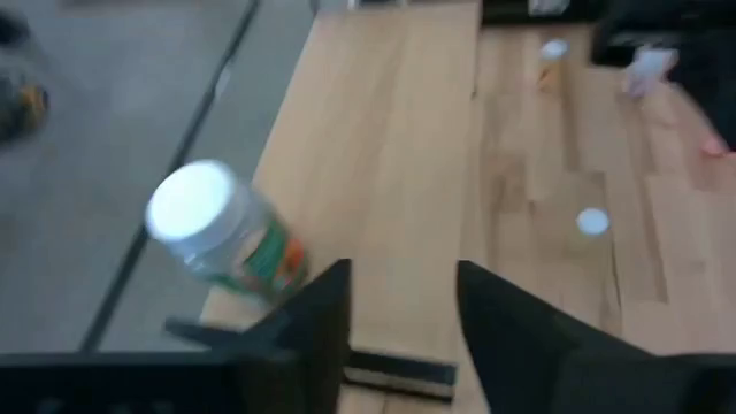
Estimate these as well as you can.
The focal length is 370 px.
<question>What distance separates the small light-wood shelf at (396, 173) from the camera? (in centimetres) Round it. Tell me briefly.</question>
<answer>Maybe 33 centimetres.</answer>
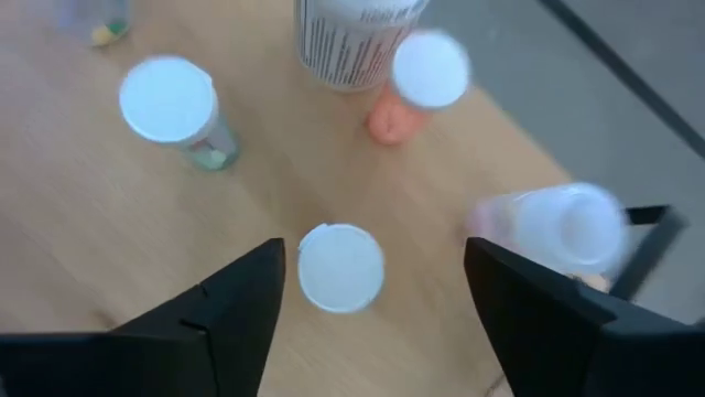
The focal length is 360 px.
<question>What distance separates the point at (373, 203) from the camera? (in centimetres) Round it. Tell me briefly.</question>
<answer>Maybe 17 centimetres.</answer>
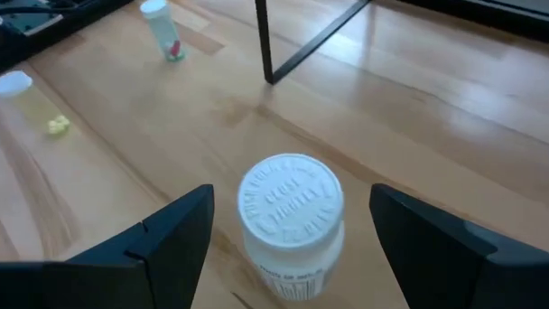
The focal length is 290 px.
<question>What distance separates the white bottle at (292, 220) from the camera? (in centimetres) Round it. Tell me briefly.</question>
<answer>Maybe 11 centimetres.</answer>
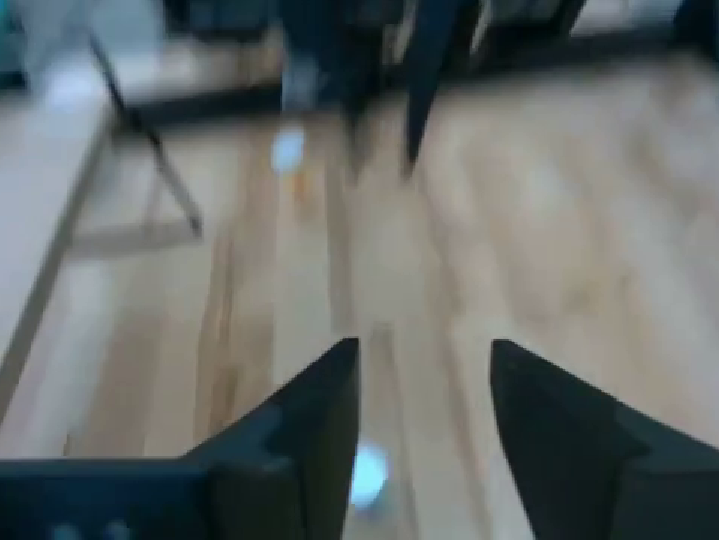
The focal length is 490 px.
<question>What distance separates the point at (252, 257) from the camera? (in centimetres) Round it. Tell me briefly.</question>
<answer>Maybe 42 centimetres.</answer>
